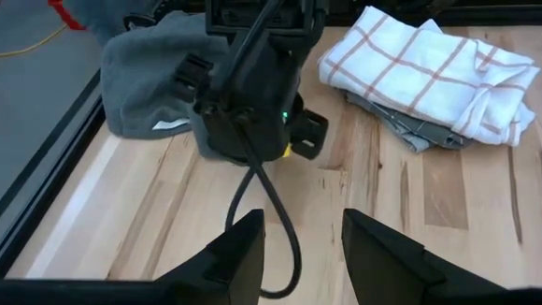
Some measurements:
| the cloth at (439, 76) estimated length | 24.4 cm. |
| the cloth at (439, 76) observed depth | 37.6 cm. |
